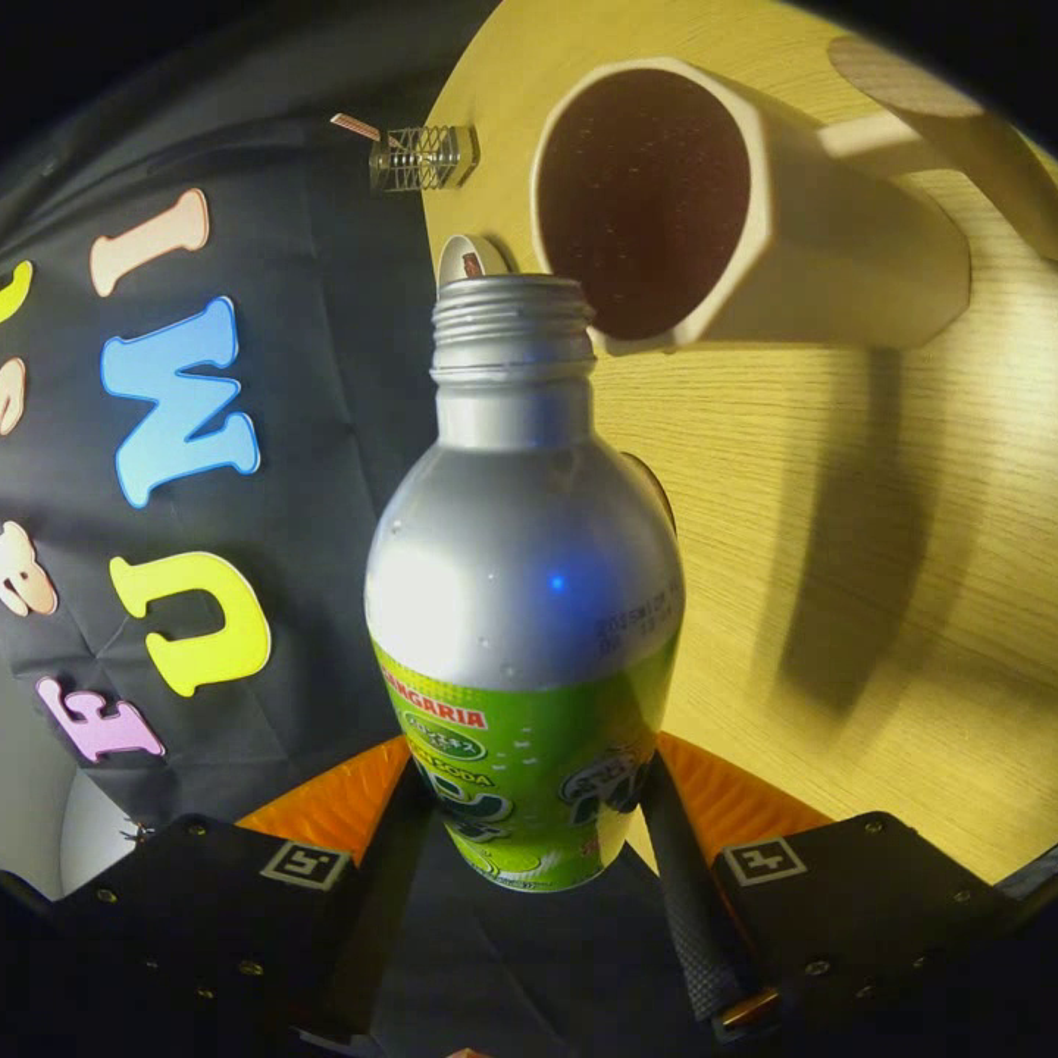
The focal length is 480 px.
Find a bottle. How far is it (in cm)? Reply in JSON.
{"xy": [526, 589], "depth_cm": 7.4}
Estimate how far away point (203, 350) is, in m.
0.582
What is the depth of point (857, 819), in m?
0.069
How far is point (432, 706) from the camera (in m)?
0.085
